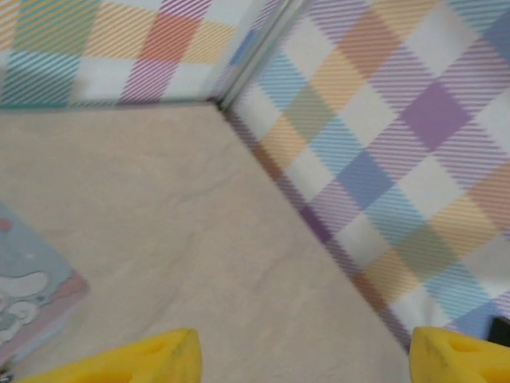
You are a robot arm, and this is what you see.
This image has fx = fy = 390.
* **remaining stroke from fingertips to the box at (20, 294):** 18.6cm
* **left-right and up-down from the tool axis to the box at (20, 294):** left 23.4cm / down 13.7cm
